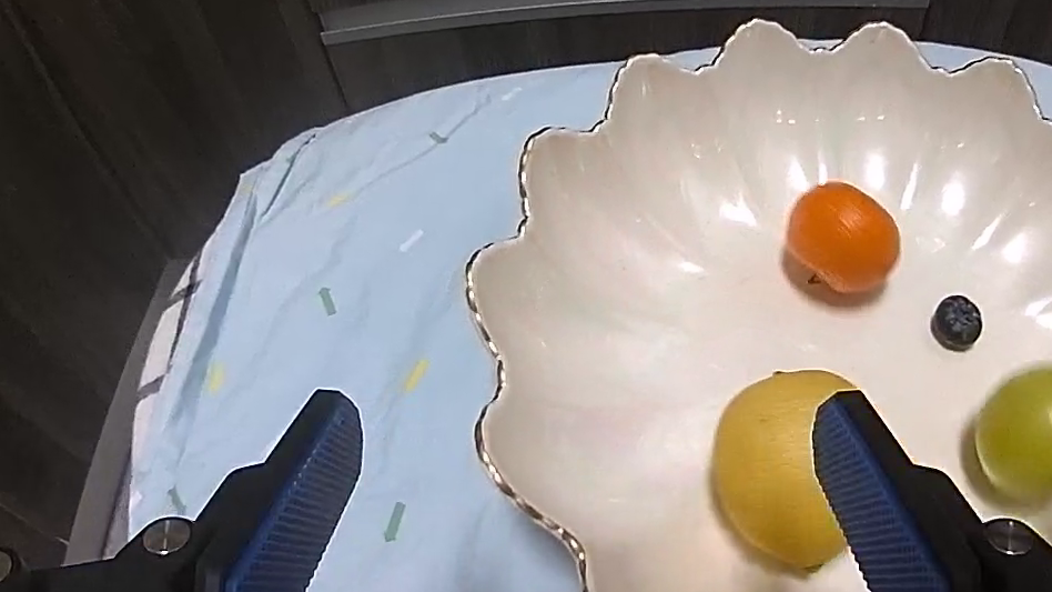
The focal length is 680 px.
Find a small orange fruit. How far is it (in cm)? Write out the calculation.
Location: (842, 238)
Edges: (812, 284), (870, 197)
Size in pixels = √((870 − 812)² + (284 − 197)²) = 105 px
Actual size ≈ 4.0 cm
Depth = focal length × actual size ÷ size in pixels = 680 × 4.0 ÷ 105 = 25.9 cm
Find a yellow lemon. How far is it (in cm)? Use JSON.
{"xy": [768, 480], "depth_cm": 17.6}
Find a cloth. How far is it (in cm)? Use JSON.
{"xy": [374, 297], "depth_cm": 29.3}
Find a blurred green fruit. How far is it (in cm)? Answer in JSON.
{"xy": [1037, 432], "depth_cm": 17.5}
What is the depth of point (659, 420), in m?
0.239
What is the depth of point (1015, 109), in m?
0.262
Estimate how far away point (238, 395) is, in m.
0.258
